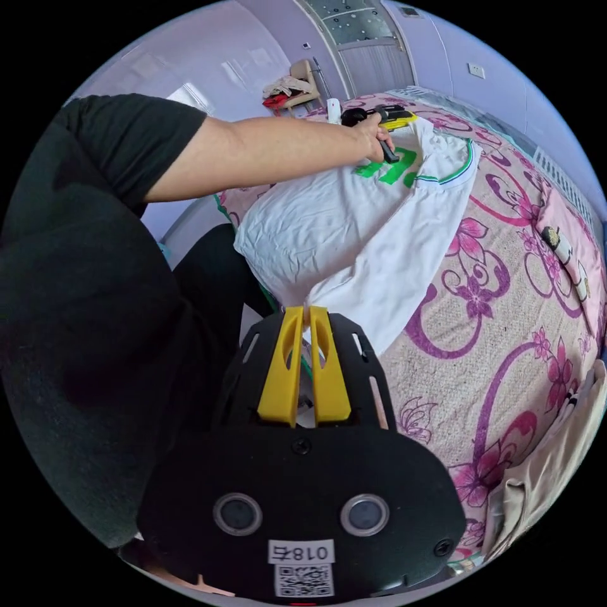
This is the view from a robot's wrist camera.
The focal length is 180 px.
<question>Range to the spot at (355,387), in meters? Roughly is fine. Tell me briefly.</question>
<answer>In this image, the depth of the spot at (355,387) is roughly 0.07 m.</answer>
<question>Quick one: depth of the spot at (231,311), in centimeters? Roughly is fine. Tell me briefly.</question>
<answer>The camera is separated from the spot at (231,311) by 39 cm.</answer>
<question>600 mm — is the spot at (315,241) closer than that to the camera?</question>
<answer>yes</answer>
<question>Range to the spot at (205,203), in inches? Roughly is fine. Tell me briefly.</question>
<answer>The spot at (205,203) sits 64 in from the camera.</answer>
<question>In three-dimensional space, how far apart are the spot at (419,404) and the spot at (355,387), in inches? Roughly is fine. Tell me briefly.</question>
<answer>Going straight from the spot at (419,404) to the spot at (355,387) covers 7 in.</answer>
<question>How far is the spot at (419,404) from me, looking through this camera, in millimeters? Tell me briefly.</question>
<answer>The depth of the spot at (419,404) is 178 mm.</answer>
